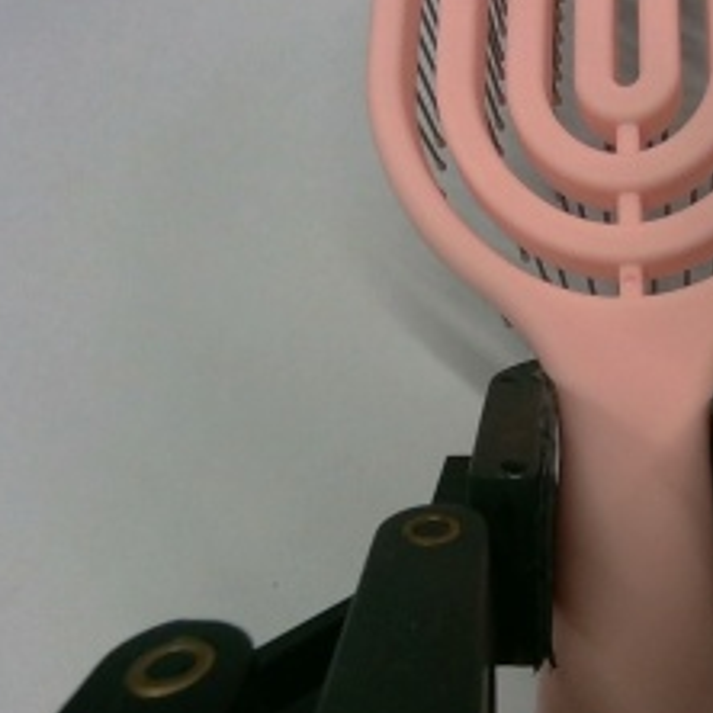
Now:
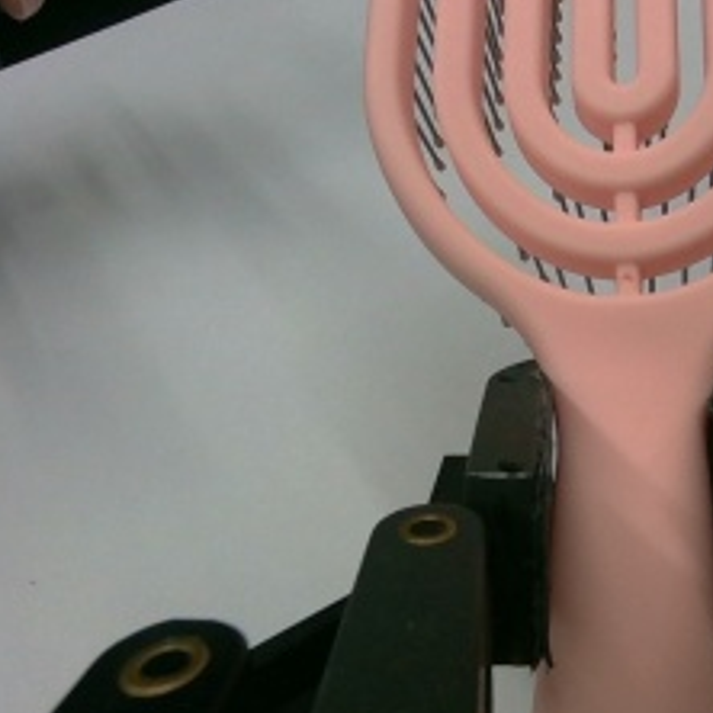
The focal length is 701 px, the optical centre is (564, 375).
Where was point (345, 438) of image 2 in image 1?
[100, 252]
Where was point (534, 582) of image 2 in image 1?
on the gripper
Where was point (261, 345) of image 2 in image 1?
out of view
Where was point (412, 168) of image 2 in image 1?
moved
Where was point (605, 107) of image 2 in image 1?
moved
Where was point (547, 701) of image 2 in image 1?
on the gripper
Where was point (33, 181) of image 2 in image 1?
out of view
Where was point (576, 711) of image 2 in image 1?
moved
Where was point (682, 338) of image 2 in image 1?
moved
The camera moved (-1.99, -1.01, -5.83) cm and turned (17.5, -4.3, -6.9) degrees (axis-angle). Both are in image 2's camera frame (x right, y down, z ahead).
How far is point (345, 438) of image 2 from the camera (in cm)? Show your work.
Match in image 1: (100, 252)
Lens distortion: small
Corrected for the turn = (100, 252) rotated by (-17.5, 4.3, 6.9) degrees = (184, 419)
Shift in x = 184 - 345 = -161 px
Pixels from centre = 184 - 564 = -380 px
Depth = (focal length * move right - pixels from centre * move ahead) / shift = (701 * (-1.99) - (-380) * (-5.83)) / (-161) = (-1394.99 - 2215.4) / (-161) = -3610.39 / (-161) = 22.4 cm
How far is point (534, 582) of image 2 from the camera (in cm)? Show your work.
Match in image 1: it moves with the camera, so can't triangulate
Depth ≈ 6.4 cm
